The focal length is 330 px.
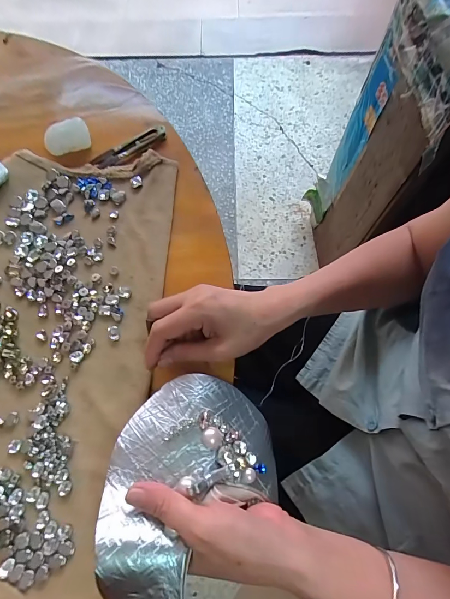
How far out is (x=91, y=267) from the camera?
0.36 metres

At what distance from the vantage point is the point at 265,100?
4.269 feet

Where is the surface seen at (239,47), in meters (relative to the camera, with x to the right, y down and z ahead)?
(0.060, -1.046, 1.354)

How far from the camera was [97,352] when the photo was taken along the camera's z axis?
0.33 metres

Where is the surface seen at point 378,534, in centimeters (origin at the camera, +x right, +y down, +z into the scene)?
(16.3, 24.9, 34.5)

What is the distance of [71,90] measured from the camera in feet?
1.46

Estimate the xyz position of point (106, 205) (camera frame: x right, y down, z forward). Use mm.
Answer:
(-138, -110, 380)

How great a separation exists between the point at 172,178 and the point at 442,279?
29.6 cm

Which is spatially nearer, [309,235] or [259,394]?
[259,394]

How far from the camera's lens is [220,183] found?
1230mm

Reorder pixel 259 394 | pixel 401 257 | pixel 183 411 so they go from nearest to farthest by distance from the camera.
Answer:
pixel 183 411 → pixel 401 257 → pixel 259 394

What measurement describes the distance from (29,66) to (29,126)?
0.330 ft

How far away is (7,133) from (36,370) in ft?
1.05

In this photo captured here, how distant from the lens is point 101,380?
316 mm

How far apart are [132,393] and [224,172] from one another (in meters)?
1.09

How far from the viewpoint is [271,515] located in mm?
249

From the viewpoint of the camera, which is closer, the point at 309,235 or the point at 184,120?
the point at 309,235

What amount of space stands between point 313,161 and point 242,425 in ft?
3.88

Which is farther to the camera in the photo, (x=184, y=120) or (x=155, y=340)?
(x=184, y=120)

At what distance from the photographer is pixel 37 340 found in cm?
32.8

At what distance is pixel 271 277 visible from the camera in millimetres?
1119

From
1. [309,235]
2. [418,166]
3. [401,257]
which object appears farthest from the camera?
[309,235]

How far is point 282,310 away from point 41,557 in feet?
0.95
